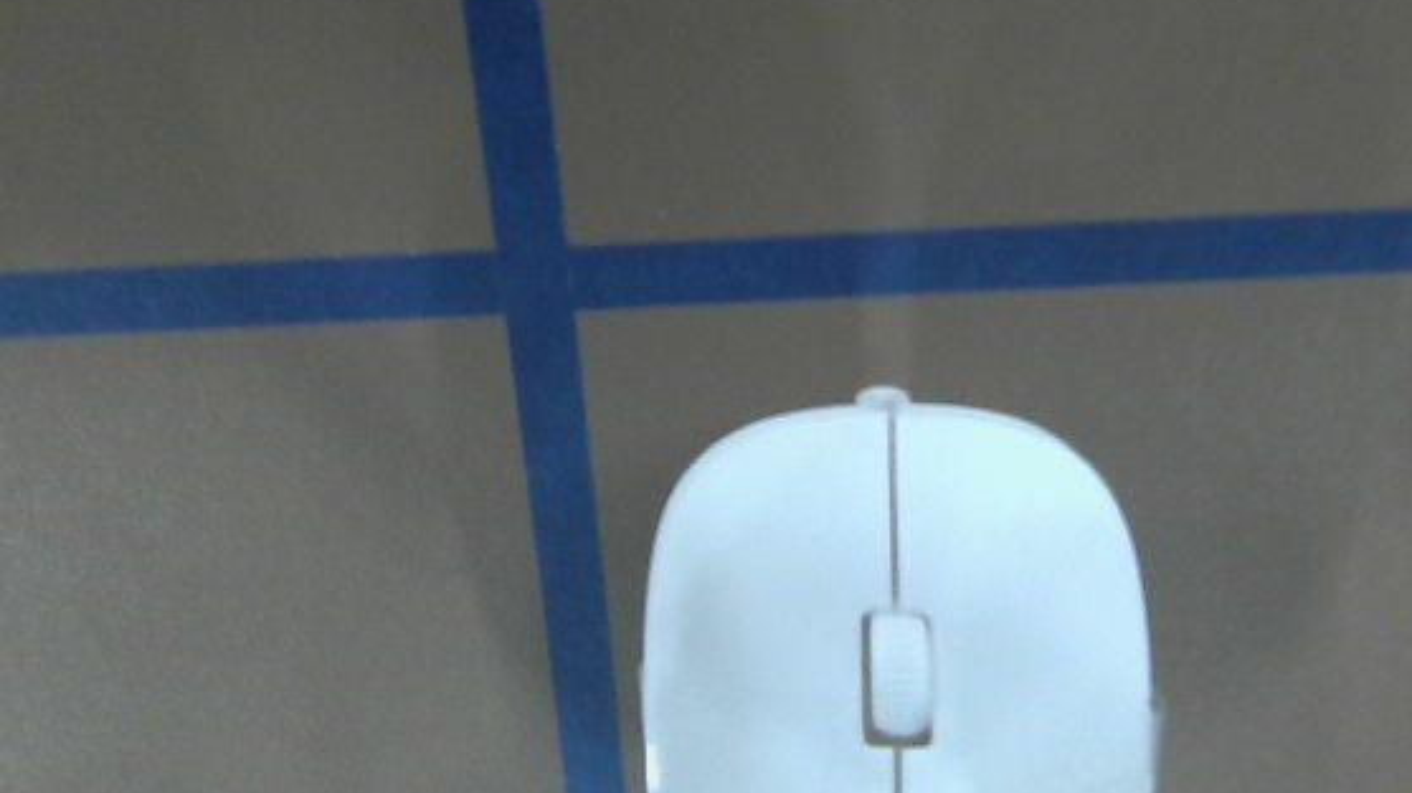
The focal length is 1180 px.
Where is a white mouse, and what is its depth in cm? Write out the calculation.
Location: (898, 632)
Edges: (647, 620), (1144, 620)
Size in pixels = 1144 − 647 = 497 px
Real size ≈ 5.7 cm
Depth = focal length × real size ÷ size in pixels = 1180 × 5.7 ÷ 497 = 13.5 cm
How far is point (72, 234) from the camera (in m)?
0.16
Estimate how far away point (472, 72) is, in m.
0.16
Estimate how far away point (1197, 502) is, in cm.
18.5
